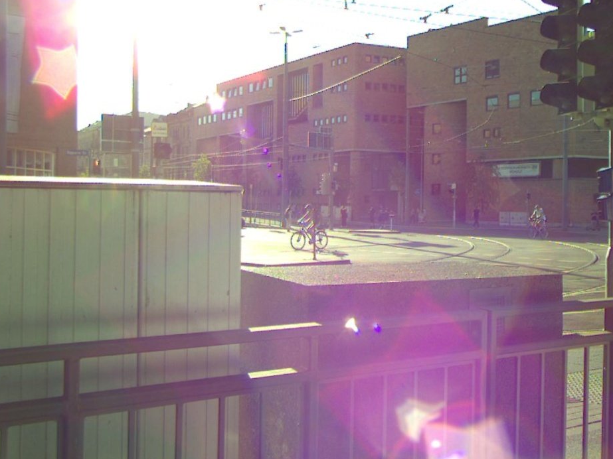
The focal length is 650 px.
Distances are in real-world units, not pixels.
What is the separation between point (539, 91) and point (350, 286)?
7.24 m

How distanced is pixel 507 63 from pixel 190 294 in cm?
6267

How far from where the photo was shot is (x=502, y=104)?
67287mm

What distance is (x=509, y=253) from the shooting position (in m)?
20.9

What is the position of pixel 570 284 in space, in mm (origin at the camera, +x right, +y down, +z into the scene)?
(5184, 1037, 13055)

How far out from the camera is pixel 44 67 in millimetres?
26573

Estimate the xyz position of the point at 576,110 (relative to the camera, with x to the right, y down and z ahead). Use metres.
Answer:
(2.16, -0.92, 5.24)

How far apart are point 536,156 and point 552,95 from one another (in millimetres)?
63243

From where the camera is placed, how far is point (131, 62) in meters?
32.0

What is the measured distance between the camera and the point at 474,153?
207 feet

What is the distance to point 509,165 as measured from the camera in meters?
67.1

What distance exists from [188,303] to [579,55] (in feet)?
21.8

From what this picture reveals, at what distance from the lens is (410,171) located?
69.8 metres

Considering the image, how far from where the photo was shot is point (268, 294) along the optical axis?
11.0 m

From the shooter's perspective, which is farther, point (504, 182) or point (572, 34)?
point (504, 182)

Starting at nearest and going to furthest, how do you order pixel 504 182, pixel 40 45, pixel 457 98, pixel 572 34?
1. pixel 572 34
2. pixel 40 45
3. pixel 504 182
4. pixel 457 98

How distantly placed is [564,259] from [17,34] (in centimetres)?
1886

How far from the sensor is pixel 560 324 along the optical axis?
28.6ft

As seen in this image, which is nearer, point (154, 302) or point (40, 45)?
point (154, 302)

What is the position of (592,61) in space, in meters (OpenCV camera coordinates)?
(2.22, -1.26, 5.07)

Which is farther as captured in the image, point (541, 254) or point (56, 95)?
point (56, 95)

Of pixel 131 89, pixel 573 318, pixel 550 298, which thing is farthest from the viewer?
pixel 131 89

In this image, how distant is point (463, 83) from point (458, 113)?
375 cm
